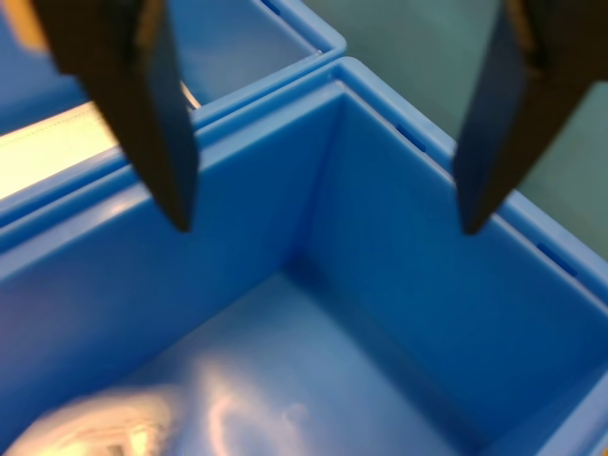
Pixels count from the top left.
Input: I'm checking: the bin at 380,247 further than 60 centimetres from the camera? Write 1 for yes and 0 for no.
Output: 0
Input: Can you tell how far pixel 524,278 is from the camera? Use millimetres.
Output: 197 millimetres
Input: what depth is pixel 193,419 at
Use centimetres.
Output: 25.6 centimetres
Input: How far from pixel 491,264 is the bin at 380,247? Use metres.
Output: 0.057 metres
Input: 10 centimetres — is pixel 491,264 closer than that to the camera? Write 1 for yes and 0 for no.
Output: 0
